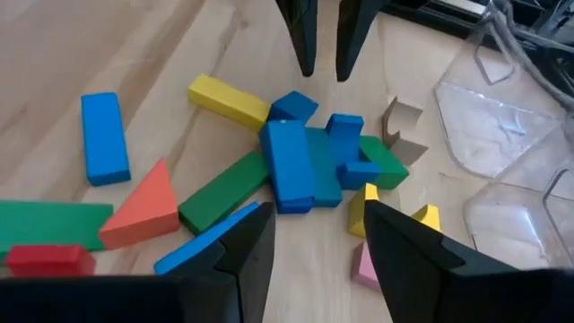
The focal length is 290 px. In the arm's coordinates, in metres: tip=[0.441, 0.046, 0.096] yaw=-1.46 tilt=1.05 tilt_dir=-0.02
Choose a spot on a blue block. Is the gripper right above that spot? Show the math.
Blue block: at (288, 166)
Spot straight below the gripper: (270, 289)
Gap right in the image: about 0.005 m
Gap up in the image: about 0.079 m
Image right, in the arm's axes = (cos(yaw), sin(yaw)) = (cos(-1.46), sin(-1.46)) = (0.111, -0.994)
Image up, in the arm's axes = (-sin(yaw), cos(yaw)) = (0.994, 0.111)
Move = gap right * image right + gap up * image up = 0.005 * (0.111, -0.994) + 0.079 * (0.994, 0.111) = (0.079, 0.004) m
Goal = tip + move = (0.441, 0.046) + (0.079, 0.004) = (0.520, 0.050) m
Length of the move = sqrt(0.079^2 + 0.004^2) = 0.079 m
Lined up (within 0.02 m)? 0.079 >= 0.02, so no
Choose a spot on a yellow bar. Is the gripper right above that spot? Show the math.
Yellow bar: at (228, 99)
Spot straight below the gripper: (270, 289)
Gap right in the image: about -0.047 m
Gap up in the image: about 0.147 m
Image right, in the arm's axes = (cos(yaw), sin(yaw)) = (cos(-1.46), sin(-1.46)) = (0.111, -0.994)
Image up, in the arm's axes = (-sin(yaw), cos(yaw)) = (0.994, 0.111)
Move = gap right * image right + gap up * image up = -0.047 * (0.111, -0.994) + 0.147 * (0.994, 0.111) = (0.141, 0.063) m
Goal = tip + move = (0.441, 0.046) + (0.141, 0.063) = (0.582, 0.109) m
Length of the move = sqrt(0.141^2 + 0.063^2) = 0.154 m
Lined up (within 0.02 m)? 0.154 >= 0.02, so no
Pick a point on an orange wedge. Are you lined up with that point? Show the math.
Orange wedge: at (143, 206)
Spot straight below the gripper: (270, 289)
Gap right in the image: about -0.082 m
Gap up in the image: about 0.032 m
Image right, in the arm's axes = (cos(yaw), sin(yaw)) = (cos(-1.46), sin(-1.46)) = (0.111, -0.994)
Image up, in the arm's axes = (-sin(yaw), cos(yaw)) = (0.994, 0.111)
Move = gap right * image right + gap up * image up = -0.082 * (0.111, -0.994) + 0.032 * (0.994, 0.111) = (0.023, 0.085) m
Goal = tip + move = (0.441, 0.046) + (0.023, 0.085) = (0.464, 0.131) m
Length of the move = sqrt(0.023^2 + 0.085^2) = 0.088 m
Lined up (within 0.02 m)? 0.088 >= 0.02, so no
